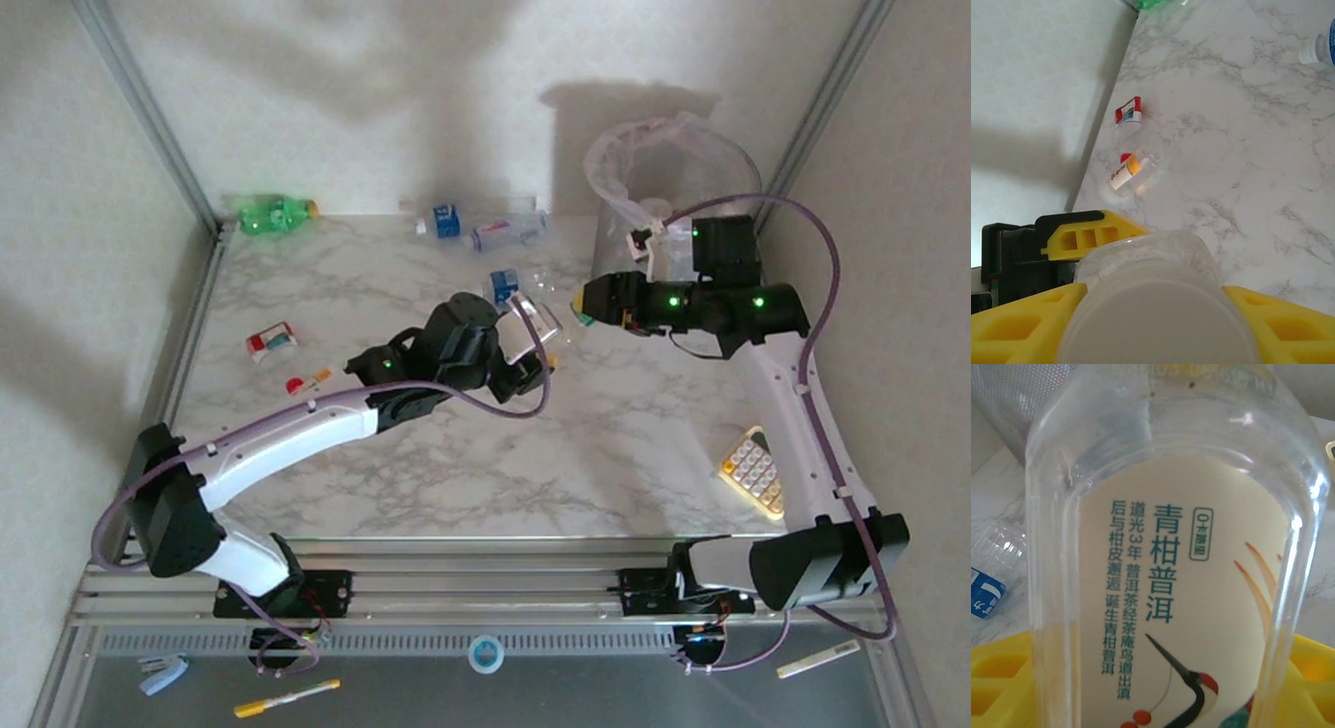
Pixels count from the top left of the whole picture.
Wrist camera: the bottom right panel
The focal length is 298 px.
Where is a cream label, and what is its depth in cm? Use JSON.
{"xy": [1163, 614], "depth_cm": 5.8}
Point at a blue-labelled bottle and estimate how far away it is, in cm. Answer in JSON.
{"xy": [972, 595], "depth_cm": 34.8}
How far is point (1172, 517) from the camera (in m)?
0.06
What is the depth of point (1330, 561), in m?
0.36
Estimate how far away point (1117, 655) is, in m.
0.06
